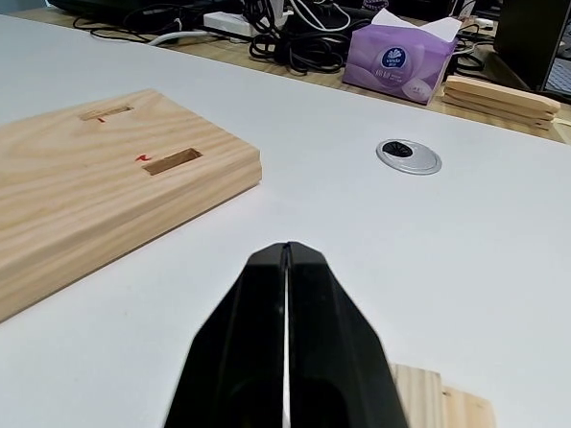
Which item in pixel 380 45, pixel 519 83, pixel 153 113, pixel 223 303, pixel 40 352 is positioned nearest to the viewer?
pixel 223 303

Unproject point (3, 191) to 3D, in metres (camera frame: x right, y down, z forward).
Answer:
(-0.144, -0.011, 0.149)

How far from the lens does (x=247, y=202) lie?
20.2 centimetres

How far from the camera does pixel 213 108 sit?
299mm

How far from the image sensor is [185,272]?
0.15 m

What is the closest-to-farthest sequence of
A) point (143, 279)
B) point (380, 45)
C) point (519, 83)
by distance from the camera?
point (143, 279) < point (380, 45) < point (519, 83)

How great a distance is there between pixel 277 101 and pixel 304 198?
16.5cm

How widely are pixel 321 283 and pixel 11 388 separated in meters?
0.13

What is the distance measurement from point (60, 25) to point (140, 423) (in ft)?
2.05

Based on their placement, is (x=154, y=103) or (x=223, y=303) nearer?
(x=223, y=303)

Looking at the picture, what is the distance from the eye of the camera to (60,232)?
0.13m

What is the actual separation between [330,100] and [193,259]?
26.4cm

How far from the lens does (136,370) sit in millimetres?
114

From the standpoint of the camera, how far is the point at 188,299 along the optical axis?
0.14 meters

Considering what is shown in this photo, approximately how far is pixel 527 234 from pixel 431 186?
0.07 meters

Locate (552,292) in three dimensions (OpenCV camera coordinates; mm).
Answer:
(155, 45, 165)

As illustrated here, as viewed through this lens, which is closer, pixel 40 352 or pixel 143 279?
pixel 40 352

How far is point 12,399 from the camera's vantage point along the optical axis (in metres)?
0.10

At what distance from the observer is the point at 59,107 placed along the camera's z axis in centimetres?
27.1

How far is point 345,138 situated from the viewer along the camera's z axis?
0.28 metres

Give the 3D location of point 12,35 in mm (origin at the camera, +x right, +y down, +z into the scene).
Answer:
(-387, -254, 420)

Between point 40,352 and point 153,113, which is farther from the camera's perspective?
point 153,113
